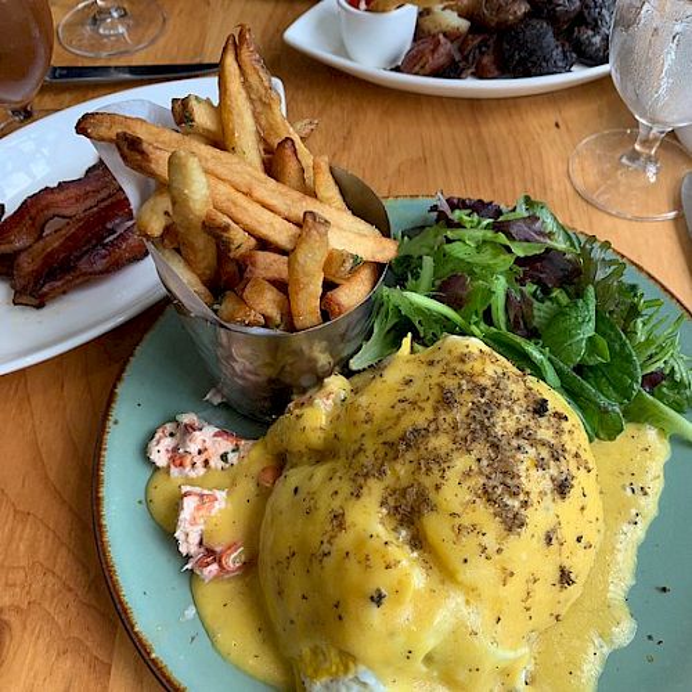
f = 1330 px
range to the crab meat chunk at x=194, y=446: 0.629 metres.
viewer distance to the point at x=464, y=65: 0.839 metres.
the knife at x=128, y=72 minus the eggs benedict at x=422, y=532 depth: 0.310 metres.
